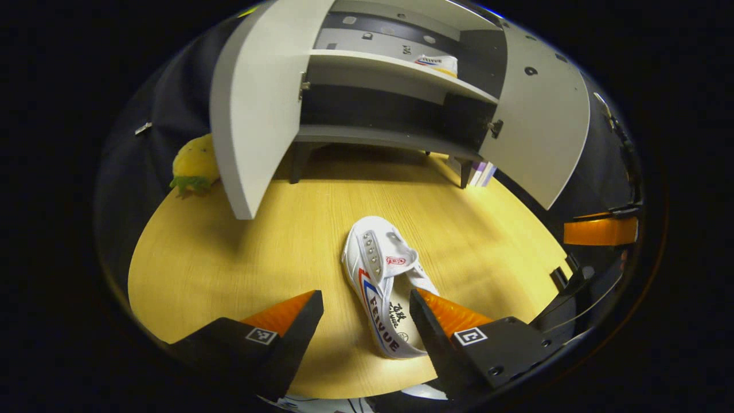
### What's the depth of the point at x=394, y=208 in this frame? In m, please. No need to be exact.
Approx. 0.37 m

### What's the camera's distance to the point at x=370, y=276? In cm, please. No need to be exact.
Approx. 20 cm

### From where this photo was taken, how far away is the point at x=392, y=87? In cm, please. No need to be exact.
Approx. 47 cm

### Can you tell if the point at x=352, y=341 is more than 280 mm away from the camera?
No

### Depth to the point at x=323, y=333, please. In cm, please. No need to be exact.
Approx. 17 cm

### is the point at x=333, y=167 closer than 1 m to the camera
Yes

